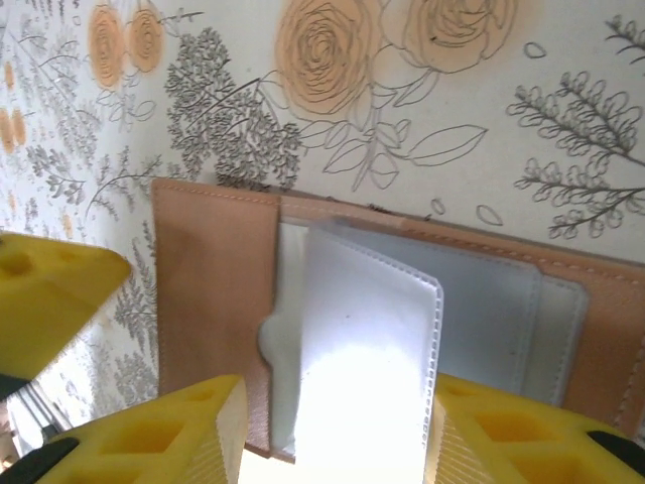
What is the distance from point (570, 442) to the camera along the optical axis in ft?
0.20

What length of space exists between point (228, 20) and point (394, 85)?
0.07m

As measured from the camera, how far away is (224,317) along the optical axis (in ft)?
0.52

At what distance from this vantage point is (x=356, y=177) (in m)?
0.12

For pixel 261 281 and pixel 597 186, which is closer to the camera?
pixel 597 186

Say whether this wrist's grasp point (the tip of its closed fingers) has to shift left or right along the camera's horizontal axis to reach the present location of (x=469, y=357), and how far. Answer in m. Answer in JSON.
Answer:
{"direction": "right", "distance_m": 0.037}

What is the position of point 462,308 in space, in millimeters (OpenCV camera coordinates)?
(36, 17, 103)

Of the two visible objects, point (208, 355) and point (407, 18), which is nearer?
point (407, 18)

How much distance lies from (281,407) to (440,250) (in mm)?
94

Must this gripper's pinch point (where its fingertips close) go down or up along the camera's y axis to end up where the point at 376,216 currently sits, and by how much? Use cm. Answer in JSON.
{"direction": "up", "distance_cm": 4.3}

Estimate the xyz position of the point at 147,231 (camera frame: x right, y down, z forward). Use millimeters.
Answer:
(-94, -5, 208)

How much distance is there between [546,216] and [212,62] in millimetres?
129

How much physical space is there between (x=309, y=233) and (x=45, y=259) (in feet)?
0.28

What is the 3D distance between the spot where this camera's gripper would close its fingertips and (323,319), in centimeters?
4.1

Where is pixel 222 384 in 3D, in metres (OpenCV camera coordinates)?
(-0.022, 0.030, 0.083)

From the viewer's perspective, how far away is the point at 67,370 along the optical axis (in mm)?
352

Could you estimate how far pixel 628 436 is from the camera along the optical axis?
0.08 metres

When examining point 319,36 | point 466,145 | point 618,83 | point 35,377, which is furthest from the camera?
point 35,377

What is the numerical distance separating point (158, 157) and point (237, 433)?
0.14 m

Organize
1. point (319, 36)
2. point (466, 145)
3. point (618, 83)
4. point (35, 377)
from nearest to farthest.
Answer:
point (618, 83) < point (466, 145) < point (319, 36) < point (35, 377)

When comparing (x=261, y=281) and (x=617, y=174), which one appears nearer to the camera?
(x=617, y=174)

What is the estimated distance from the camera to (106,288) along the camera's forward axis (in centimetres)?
13.9

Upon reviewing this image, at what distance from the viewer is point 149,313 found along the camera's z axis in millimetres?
224

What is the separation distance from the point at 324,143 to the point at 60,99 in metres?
0.22

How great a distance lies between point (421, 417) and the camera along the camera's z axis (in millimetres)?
88

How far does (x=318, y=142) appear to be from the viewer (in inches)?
4.91

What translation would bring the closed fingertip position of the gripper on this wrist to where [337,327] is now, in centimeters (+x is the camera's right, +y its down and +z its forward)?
(0.3, -0.8, 3.5)
